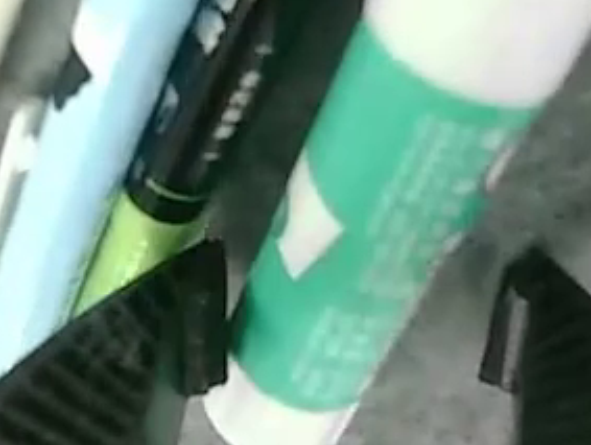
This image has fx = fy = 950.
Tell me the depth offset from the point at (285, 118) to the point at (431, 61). -2.6cm
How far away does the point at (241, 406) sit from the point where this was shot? 12.9cm
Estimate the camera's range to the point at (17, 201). 11.9cm
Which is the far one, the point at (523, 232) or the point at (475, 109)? the point at (523, 232)
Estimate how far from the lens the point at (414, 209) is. 10.2cm
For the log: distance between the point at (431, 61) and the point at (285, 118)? 3.0cm
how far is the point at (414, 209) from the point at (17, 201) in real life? 5.1cm
